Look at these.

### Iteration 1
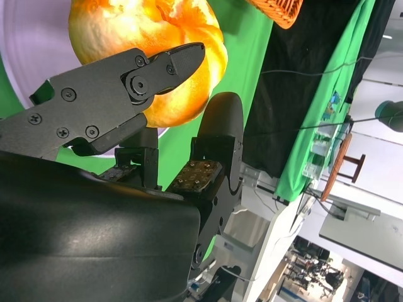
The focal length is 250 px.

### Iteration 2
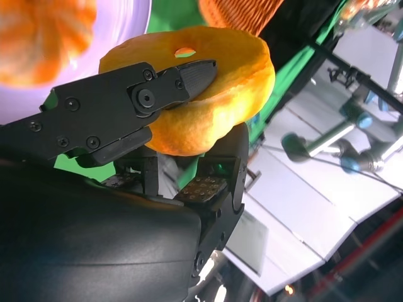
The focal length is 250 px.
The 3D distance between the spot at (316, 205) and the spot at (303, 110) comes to 81.6 centimeters.
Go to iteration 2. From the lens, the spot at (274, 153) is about 216.4 centimeters away.
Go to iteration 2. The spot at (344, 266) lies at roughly 342.0 centimeters from the camera.
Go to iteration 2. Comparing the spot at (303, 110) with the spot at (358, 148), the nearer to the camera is the spot at (358, 148).
